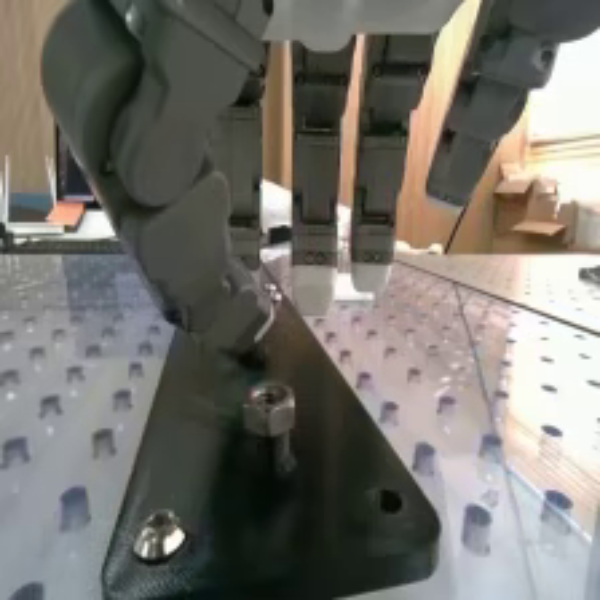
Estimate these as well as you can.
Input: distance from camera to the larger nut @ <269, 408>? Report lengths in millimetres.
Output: 88
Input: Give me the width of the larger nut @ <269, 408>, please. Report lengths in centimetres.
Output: 1.2
